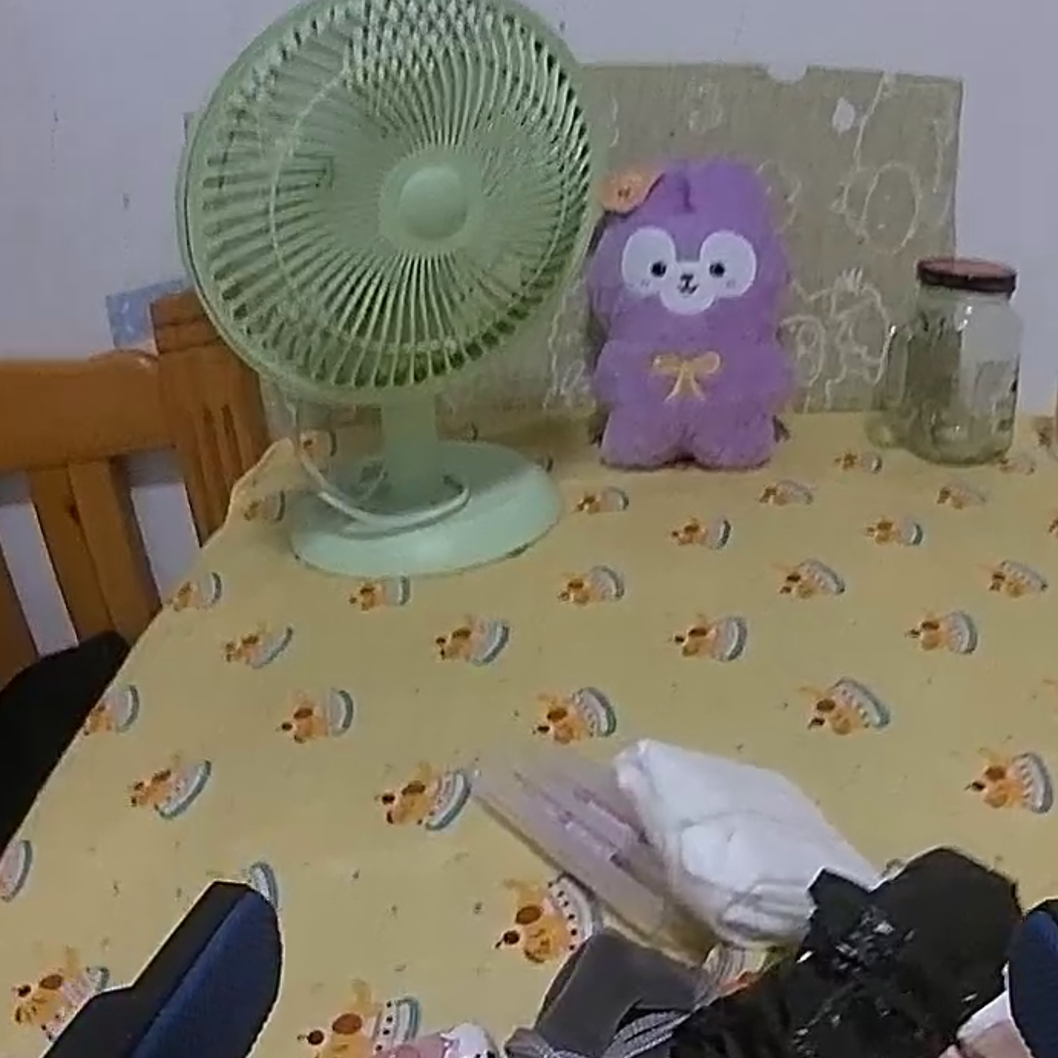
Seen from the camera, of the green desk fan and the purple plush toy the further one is the purple plush toy.
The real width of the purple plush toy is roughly 12.6 cm.
